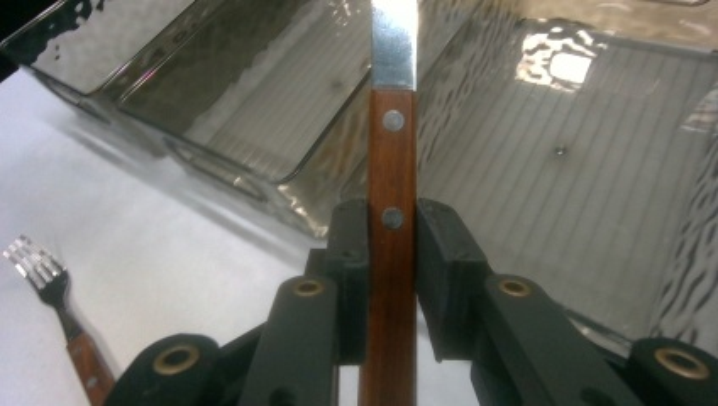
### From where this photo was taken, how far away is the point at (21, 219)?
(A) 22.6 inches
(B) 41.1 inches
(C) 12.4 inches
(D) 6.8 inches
(C) 12.4 inches

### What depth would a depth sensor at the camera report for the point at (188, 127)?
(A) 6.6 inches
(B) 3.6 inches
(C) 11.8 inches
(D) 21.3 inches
(C) 11.8 inches

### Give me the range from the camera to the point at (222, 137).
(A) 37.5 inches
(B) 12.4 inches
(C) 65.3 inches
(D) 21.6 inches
(B) 12.4 inches

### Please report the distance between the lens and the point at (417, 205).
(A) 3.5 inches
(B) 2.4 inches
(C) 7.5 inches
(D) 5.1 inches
(A) 3.5 inches

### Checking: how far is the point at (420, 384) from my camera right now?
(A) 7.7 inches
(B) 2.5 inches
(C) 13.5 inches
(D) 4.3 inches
(A) 7.7 inches

